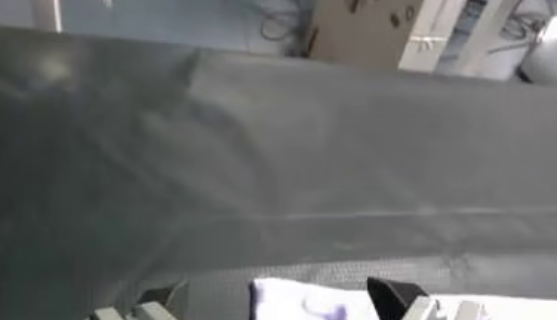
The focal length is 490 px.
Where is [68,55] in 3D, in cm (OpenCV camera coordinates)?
(-16.3, -8.1, 37.3)

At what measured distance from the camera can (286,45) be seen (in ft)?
6.862

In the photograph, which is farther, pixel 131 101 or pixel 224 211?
pixel 131 101

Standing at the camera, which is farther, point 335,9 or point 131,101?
point 335,9

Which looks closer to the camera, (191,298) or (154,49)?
(191,298)

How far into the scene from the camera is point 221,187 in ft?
1.031

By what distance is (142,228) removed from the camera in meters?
0.276

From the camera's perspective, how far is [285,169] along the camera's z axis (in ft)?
1.120

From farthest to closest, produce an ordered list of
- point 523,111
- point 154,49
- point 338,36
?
point 338,36
point 523,111
point 154,49

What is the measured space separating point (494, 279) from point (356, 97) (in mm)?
189

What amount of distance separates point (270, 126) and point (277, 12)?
2.035m

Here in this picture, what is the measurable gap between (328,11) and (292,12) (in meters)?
0.415

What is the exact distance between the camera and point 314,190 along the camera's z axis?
334 millimetres

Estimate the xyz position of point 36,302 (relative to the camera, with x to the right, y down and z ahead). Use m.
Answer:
(-0.117, 0.069, 0.228)

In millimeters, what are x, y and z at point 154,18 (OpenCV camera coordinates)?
(-500, -569, 1964)

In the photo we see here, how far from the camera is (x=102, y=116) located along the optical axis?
1.095 feet

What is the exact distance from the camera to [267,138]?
0.361m

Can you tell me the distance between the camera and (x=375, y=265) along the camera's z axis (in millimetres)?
299

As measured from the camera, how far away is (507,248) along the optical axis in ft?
1.119

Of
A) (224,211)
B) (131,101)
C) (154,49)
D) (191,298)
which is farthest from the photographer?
(154,49)

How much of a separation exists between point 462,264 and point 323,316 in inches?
4.44

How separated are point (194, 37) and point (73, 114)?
5.490 ft

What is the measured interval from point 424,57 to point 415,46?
0.047 metres
